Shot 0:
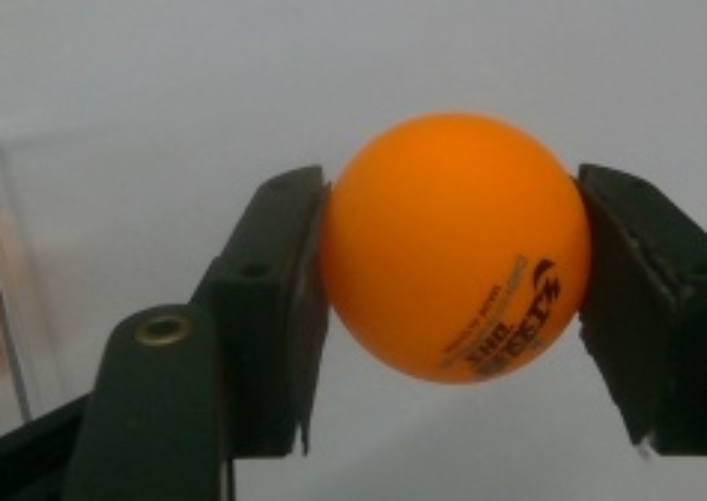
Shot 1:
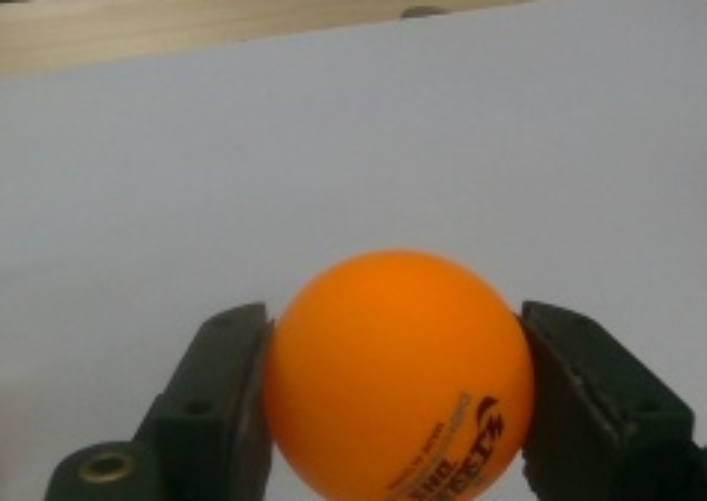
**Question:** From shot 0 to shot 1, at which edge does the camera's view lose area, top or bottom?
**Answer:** Bottom.

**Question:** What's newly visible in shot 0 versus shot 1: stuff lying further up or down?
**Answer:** Down.

